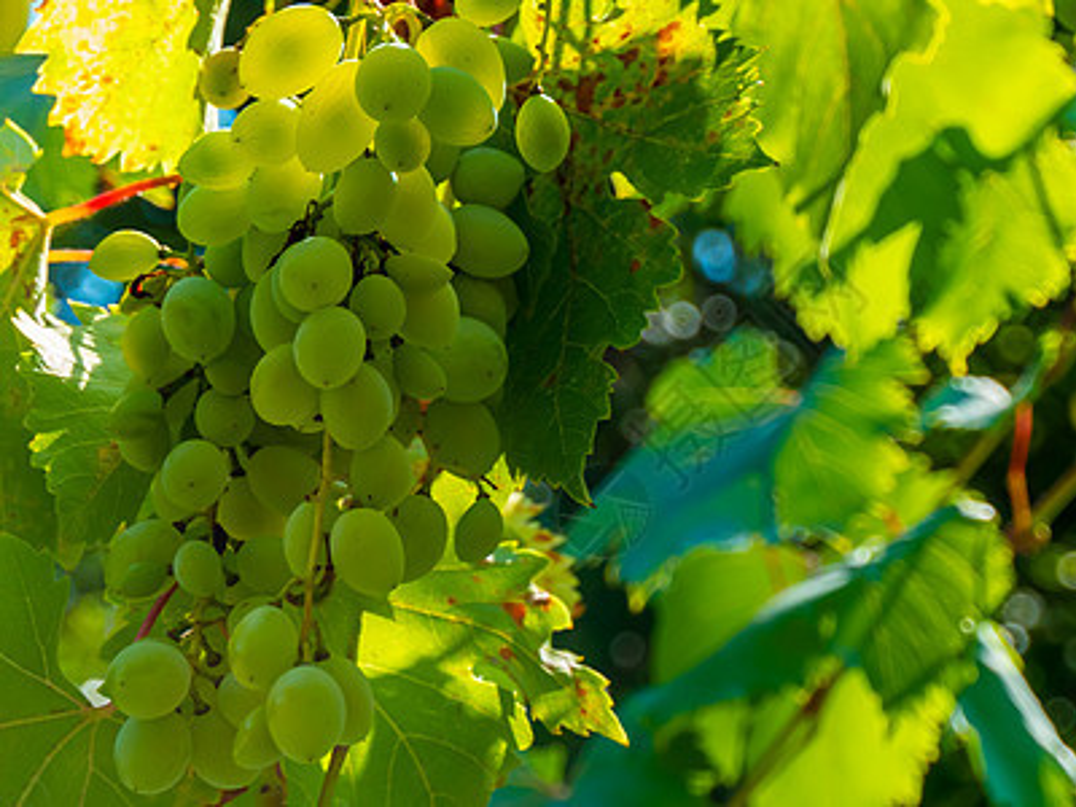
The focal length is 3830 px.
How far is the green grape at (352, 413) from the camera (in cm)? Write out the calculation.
Edges: (326, 433), (390, 388)
Physical size ≈ 2.0 cm
Size in pixels = √((390 - 326)² + (433 - 388)²) = 78 px
Distance = focal length × physical size / size in pixels = 3830 × 2.0 / 78 = 98.2 cm
